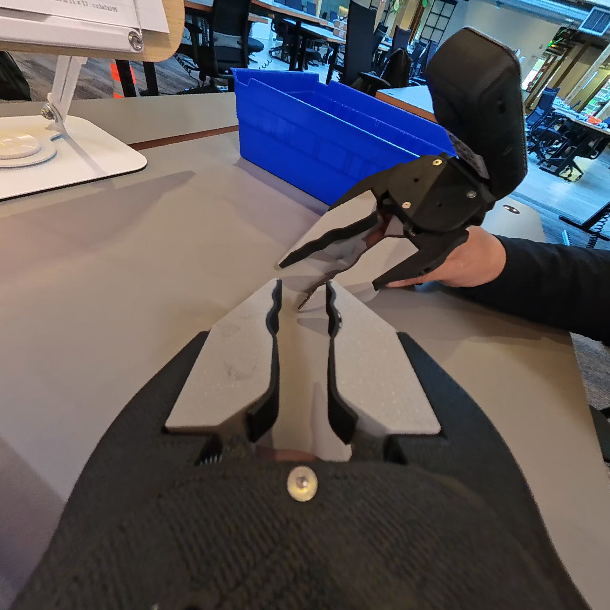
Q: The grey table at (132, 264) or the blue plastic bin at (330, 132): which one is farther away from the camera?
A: The blue plastic bin.
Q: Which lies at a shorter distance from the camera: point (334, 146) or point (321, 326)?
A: Point (321, 326).
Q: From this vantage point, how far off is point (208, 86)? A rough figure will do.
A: Approximately 254 cm.
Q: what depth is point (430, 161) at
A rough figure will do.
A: Approximately 20 cm.
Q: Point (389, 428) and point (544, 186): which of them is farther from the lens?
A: Point (544, 186).
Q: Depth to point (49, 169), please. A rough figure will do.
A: Approximately 27 cm.
